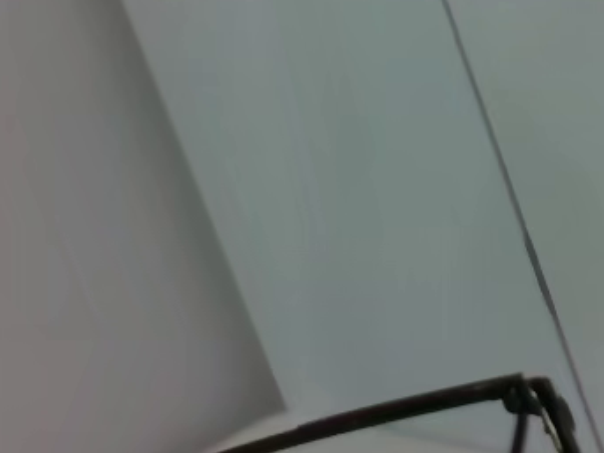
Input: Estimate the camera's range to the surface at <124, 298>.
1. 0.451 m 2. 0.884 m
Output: 2
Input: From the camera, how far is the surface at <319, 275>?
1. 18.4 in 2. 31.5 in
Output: 2
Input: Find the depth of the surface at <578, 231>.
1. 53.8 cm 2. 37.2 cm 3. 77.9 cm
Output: 1
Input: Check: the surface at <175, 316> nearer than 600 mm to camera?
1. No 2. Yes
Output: 1
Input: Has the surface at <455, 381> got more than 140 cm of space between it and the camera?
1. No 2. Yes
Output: 1
